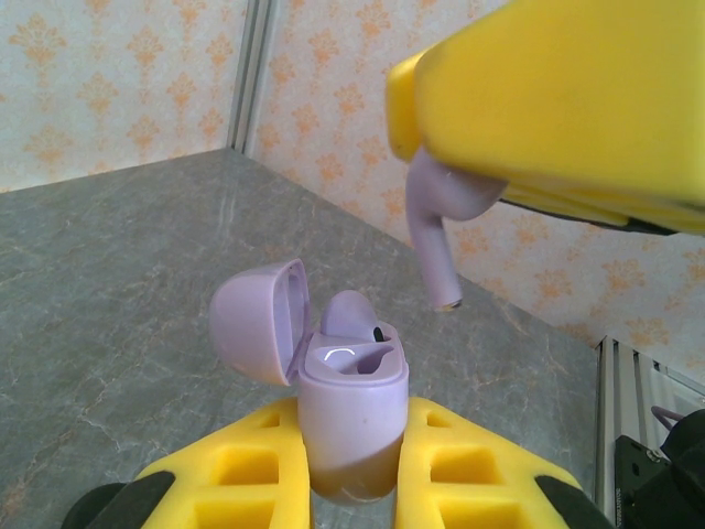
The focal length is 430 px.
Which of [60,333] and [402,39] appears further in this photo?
[402,39]

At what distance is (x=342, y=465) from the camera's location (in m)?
0.070

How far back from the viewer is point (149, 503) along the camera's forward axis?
55 millimetres

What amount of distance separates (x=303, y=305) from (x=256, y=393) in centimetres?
31.7

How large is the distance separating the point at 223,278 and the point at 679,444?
453 mm

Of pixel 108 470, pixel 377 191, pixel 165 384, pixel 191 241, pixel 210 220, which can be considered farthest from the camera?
pixel 377 191

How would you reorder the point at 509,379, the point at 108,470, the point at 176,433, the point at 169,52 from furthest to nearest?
the point at 169,52, the point at 509,379, the point at 176,433, the point at 108,470

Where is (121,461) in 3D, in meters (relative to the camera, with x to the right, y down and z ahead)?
(-0.160, 0.139, 0.305)

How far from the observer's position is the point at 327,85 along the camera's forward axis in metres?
0.730

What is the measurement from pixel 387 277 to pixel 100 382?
0.369 m

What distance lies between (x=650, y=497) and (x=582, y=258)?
34.3cm

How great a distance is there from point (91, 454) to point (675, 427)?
44.5cm

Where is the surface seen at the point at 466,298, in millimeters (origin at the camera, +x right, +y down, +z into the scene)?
(171, 47, 622)

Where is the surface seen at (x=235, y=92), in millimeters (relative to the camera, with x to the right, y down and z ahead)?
(-204, -316, 785)

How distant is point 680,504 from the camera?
349 millimetres

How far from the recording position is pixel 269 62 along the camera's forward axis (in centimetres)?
76.6

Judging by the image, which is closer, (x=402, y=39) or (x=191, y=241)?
(x=191, y=241)

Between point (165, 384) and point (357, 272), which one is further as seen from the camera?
point (357, 272)

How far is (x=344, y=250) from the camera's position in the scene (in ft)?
2.061

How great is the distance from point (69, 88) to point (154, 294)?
310 mm

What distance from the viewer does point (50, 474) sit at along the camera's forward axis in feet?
0.935

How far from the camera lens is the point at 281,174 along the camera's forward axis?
83.9cm

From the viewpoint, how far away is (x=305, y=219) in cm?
66.8
